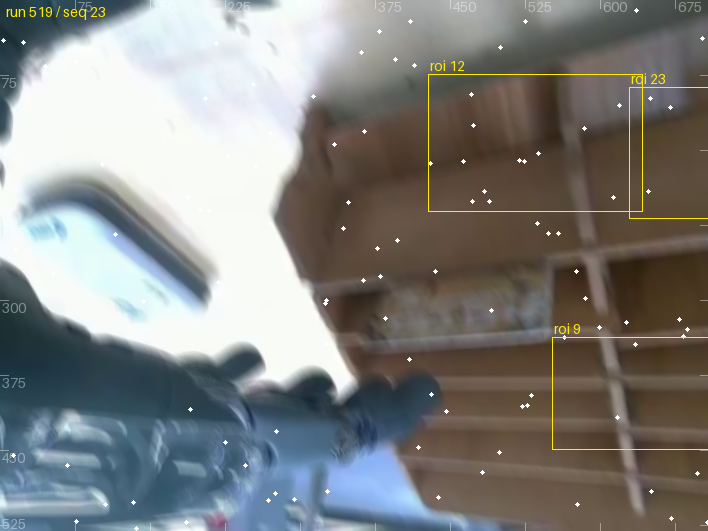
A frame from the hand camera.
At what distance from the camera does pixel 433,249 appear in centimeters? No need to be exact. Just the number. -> 17
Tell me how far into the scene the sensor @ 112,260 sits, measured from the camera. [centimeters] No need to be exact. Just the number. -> 31
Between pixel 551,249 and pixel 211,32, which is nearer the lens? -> pixel 551,249
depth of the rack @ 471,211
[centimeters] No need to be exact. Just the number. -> 18
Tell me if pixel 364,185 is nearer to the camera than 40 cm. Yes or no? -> Yes.
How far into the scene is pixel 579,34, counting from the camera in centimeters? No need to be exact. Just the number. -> 18
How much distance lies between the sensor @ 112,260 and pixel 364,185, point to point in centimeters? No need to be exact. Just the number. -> 20
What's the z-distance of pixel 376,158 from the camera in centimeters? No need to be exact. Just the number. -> 21
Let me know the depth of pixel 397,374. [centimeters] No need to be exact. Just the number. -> 21
